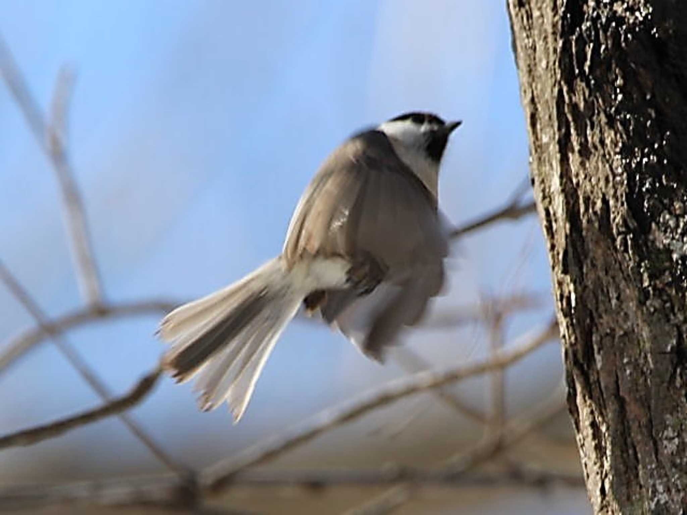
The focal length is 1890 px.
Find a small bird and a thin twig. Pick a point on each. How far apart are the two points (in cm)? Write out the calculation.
Small bird: at (328, 263), depth ~ 61.1 cm
Thin twig: at (362, 408), depth ~ 68.8 cm
Offset across the image ~ 5.5 cm
Depth offset = 68.8 - 61.1 = 7.7 cm
Straight-line distance = sqrt(offset across the image**2 + depth offset**2) = sqrt(5.5**2 + 7.7**2) = 9.5 cm
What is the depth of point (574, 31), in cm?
52.8
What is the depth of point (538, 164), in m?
0.550
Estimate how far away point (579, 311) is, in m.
0.526
